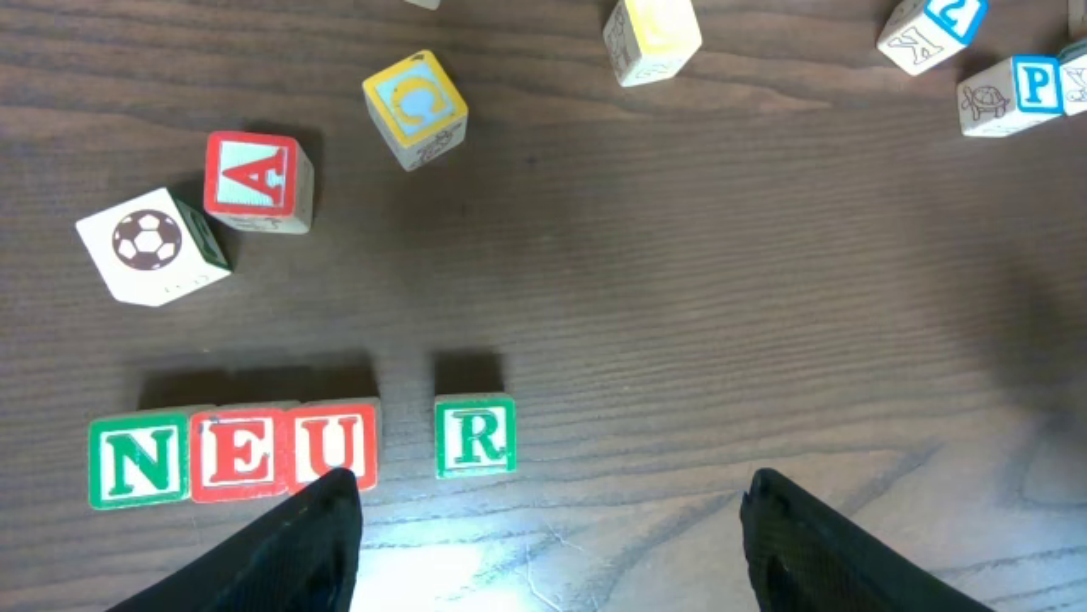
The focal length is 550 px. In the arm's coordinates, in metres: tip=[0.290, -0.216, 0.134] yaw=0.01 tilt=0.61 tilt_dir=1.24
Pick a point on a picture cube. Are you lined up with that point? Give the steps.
Picture cube: pixel (929, 28)
Spot straight below the gripper: (474, 429)
Offset right in the picture ≈ 0.215 m
Offset up in the picture ≈ 0.190 m
Picture right, in the arm's axes = (cos(yaw), sin(yaw)) = (cos(0.01), sin(0.01)) = (1.000, 0.010)
Picture up, in the arm's axes = (-sin(yaw), cos(yaw)) = (-0.010, 1.000)
Move = offset right × picture right + offset up × picture up = 0.215 × (1.000, 0.010) + 0.190 × (-0.010, 1.000) = (0.213, 0.192) m
Target = tip + move = (0.290, -0.216) + (0.213, 0.192) = (0.503, -0.024) m
Length of the move = √(0.213² + 0.192²) = 0.287 m
Lined up (within 0.02 m)? 0.287 ≥ 0.02, so no
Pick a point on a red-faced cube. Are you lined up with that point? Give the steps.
Red-faced cube: pixel (259, 184)
Spot straight below the gripper: (474, 429)
Offset right in the picture ≈ -0.078 m
Offset up in the picture ≈ 0.087 m
Picture right, in the arm's axes = (cos(yaw), sin(yaw)) = (cos(0.01), sin(0.01)) = (1.000, 0.010)
Picture up, in the arm's axes = (-sin(yaw), cos(yaw)) = (-0.010, 1.000)
Move = offset right × picture right + offset up × picture up = -0.078 × (1.000, 0.010) + 0.087 × (-0.010, 1.000) = (-0.079, 0.086) m
Target = tip + move = (0.290, -0.216) + (-0.079, 0.086) = (0.211, -0.130) m
Length of the move = √((-0.079)² + 0.086²) = 0.117 m
Lined up (within 0.02 m)? 0.117 ≥ 0.02, so no
